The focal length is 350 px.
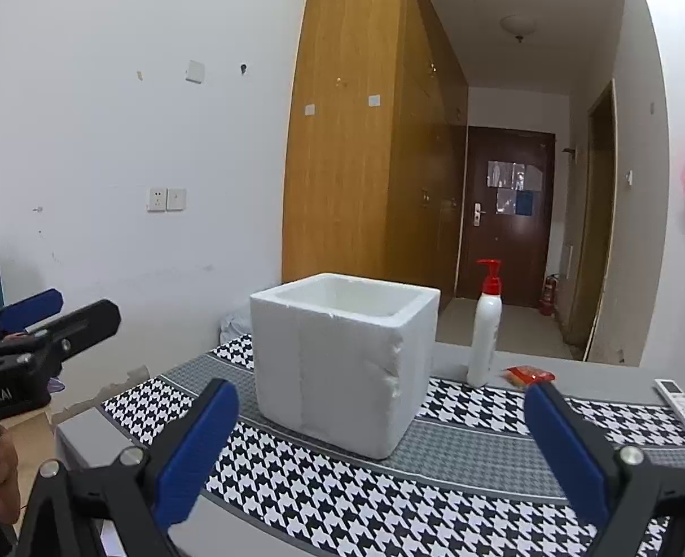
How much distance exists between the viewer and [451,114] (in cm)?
272.3

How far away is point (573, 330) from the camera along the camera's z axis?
7.945ft

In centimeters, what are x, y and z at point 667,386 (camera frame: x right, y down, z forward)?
(55.9, 19.1, 37.9)

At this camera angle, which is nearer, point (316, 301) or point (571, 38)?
point (316, 301)

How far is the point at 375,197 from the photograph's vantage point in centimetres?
159.2

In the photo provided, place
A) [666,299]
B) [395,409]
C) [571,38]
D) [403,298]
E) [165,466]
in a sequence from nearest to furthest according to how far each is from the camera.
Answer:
[165,466] < [395,409] < [403,298] < [666,299] < [571,38]

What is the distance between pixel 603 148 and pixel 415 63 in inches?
67.61

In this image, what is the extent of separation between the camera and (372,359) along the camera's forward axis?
0.317 m

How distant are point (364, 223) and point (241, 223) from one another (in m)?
0.585

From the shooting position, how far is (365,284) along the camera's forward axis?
0.484 m

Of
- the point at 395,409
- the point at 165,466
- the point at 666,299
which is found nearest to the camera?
the point at 165,466

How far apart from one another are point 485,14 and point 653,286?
2.183m

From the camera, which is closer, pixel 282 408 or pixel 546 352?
pixel 282 408

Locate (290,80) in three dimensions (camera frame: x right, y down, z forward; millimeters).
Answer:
(-310, -1075, 1657)

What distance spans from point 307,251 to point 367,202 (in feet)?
1.373

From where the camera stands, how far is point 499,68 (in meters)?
2.769

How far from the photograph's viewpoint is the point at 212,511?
0.251 m

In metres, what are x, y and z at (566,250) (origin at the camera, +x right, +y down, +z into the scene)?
(2.267, -0.292, 2.983)

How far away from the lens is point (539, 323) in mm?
3008

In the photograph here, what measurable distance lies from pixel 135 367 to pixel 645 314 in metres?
2.103

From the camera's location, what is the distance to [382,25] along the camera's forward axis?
1.406m

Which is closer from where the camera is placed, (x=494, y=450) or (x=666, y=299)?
(x=494, y=450)

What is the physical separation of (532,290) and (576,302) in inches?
45.87
